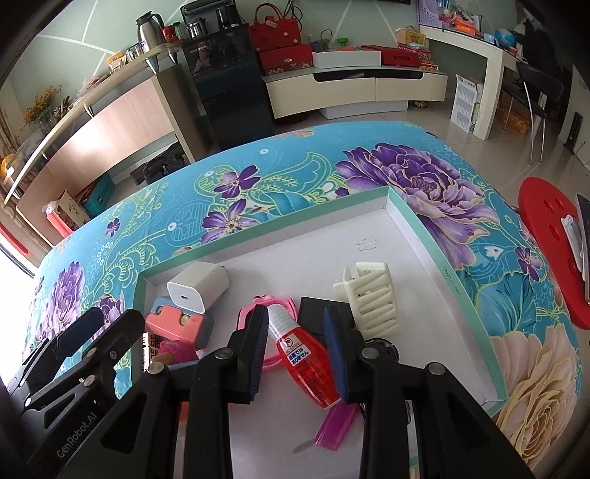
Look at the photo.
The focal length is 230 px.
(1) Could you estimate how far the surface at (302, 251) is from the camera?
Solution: 0.221m
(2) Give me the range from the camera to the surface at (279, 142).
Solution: 0.330m
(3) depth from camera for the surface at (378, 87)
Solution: 1.036m
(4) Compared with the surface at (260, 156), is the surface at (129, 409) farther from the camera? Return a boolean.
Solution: false
